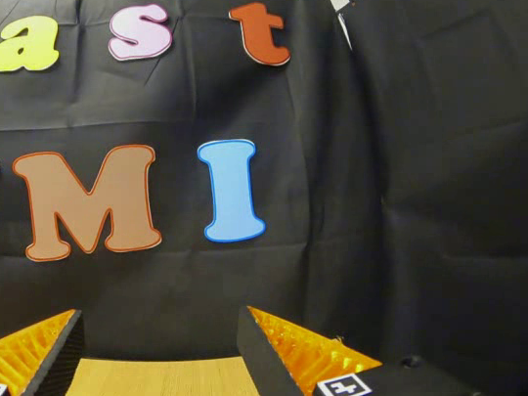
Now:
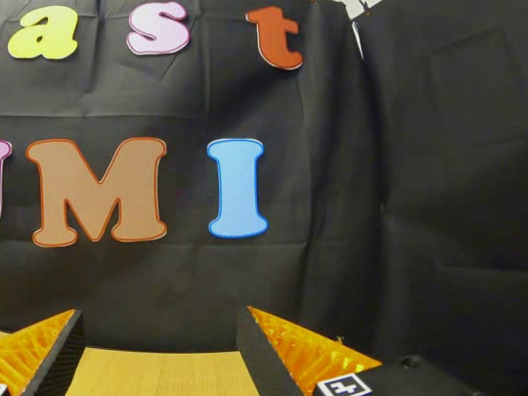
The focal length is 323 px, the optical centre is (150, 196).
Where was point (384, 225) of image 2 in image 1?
[386, 219]
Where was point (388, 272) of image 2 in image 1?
[393, 267]
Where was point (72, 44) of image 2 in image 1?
[54, 54]
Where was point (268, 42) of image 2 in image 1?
[253, 39]
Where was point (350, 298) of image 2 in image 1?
[355, 296]
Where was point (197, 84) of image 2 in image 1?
[182, 87]
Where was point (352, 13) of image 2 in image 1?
[337, 4]
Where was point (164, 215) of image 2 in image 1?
[158, 222]
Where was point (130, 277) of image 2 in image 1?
[128, 287]
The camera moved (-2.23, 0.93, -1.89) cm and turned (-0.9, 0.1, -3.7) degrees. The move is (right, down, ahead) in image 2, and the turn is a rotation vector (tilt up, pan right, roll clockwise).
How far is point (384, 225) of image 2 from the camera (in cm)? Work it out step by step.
Match in image 1: (386, 219)
Lens distortion: too large to triangulate
Depth ≈ 77.4 cm
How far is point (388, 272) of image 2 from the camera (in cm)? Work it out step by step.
Match in image 1: (393, 267)
Lens distortion: too large to triangulate
Depth ≈ 73.8 cm
